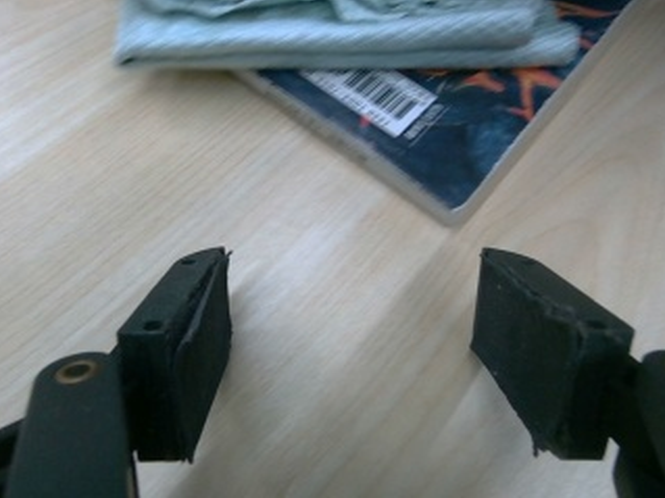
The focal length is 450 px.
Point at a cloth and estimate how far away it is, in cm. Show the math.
Location: (336, 34)
Endpoints: (117, 33), (578, 33)
Apparent size = 578 - 117 = 461 px
Physical size ≈ 13.7 cm
Depth = focal length × physical size / apparent size = 450 × 13.7 / 461 = 13.4 cm
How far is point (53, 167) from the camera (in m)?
0.126
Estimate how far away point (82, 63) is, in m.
0.143
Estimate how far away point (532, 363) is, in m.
0.076
